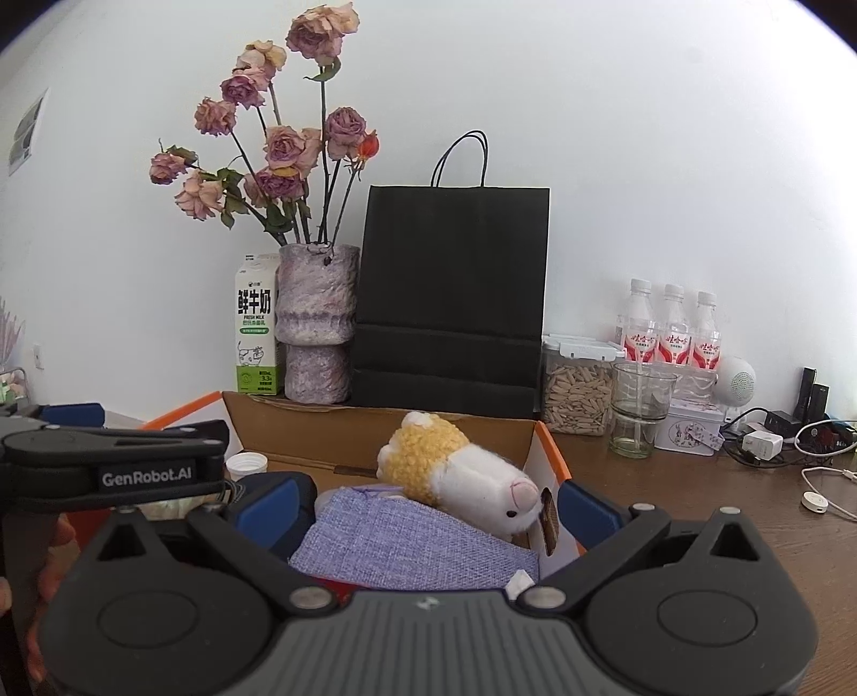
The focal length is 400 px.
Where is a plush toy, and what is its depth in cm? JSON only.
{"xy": [429, 458], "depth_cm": 26.2}
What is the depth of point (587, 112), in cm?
50.3
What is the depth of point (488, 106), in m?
0.533
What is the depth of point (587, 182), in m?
0.536
